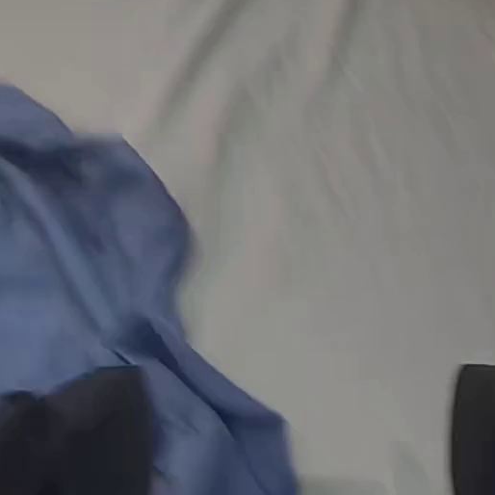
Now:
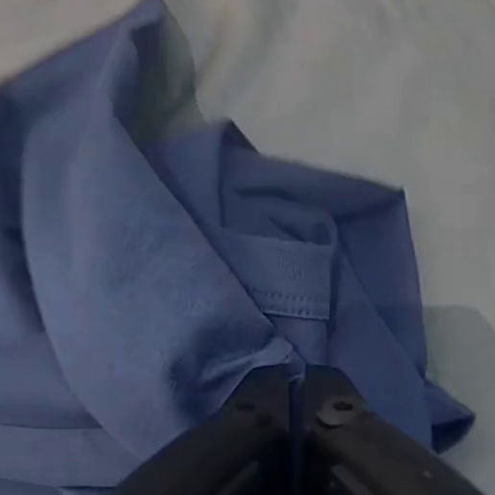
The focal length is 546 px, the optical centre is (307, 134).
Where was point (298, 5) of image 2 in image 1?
[221, 246]
